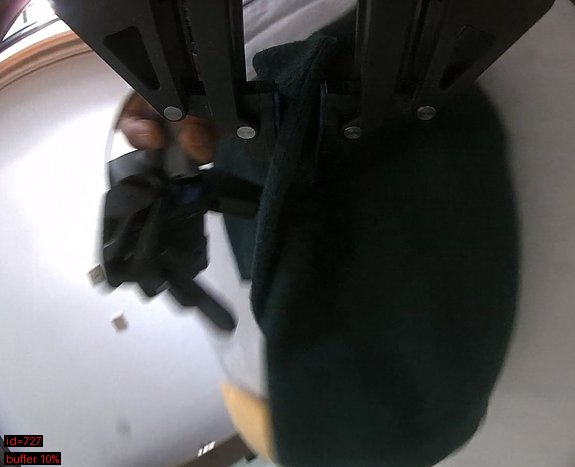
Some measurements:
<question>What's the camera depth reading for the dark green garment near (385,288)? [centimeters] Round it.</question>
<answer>Close to 11cm.</answer>
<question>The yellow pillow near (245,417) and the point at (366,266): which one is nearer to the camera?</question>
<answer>The point at (366,266) is nearer.</answer>
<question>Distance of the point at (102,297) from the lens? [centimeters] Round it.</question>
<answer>That's 122cm.</answer>
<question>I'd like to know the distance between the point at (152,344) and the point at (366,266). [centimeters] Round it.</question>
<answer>About 188cm.</answer>
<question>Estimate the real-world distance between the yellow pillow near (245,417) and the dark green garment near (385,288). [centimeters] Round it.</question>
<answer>Roughly 78cm in a straight line.</answer>
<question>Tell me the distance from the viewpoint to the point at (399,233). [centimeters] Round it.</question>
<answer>10cm, roughly.</answer>
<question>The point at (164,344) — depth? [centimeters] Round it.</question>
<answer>151cm, roughly.</answer>
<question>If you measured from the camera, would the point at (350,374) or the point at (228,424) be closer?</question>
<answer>The point at (350,374).</answer>
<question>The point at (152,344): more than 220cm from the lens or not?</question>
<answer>No.</answer>
